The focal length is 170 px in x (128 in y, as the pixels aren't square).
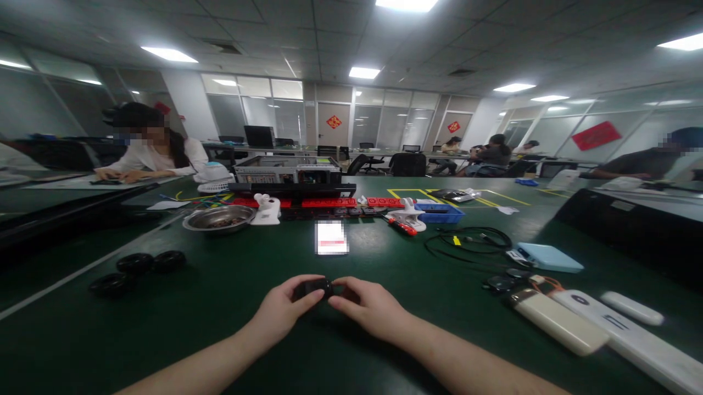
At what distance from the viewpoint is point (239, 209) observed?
1.700 ft

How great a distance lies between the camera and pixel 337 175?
27.06 inches

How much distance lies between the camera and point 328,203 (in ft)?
2.011

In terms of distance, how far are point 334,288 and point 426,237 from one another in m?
0.331

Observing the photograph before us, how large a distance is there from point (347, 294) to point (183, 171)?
133.5cm

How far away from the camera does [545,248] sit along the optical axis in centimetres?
44.0

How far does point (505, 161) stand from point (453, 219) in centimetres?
390.4

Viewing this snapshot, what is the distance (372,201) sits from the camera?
0.632 meters

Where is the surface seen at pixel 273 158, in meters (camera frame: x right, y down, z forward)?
(-0.453, -0.333, 1.030)

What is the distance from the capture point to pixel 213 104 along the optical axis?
4.469 m

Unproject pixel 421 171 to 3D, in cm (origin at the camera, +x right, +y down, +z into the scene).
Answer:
(78.7, -40.7, 186.7)

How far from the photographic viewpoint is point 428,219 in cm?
58.0

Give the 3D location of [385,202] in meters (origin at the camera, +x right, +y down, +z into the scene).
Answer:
(0.137, 0.014, 0.632)

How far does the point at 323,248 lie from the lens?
0.414m

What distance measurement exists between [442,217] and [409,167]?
1.454m

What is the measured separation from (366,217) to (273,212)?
309mm

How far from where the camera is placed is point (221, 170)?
2.570ft
